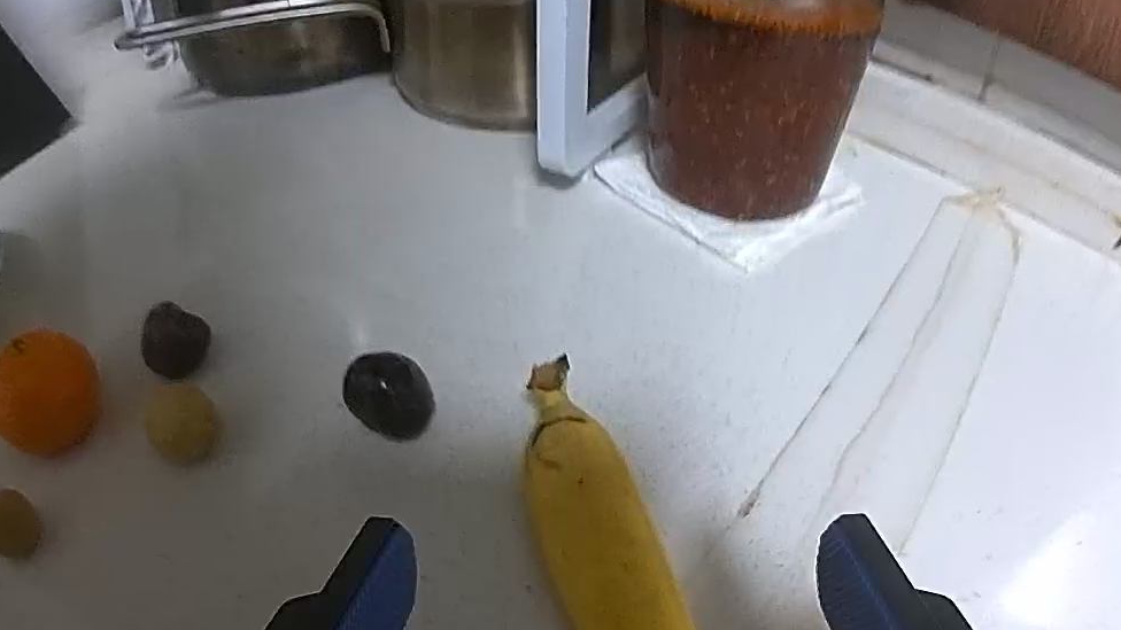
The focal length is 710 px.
Panning which way, right or left, would carry the dark fruit @ 384,383 out of view before it ever reaches the centre?
[a] left
[b] right
[b]

To shove the dark fruit @ 384,383 toward the middle of the image, which side of it do you press on, left or right?
[a] right
[b] left
[b]

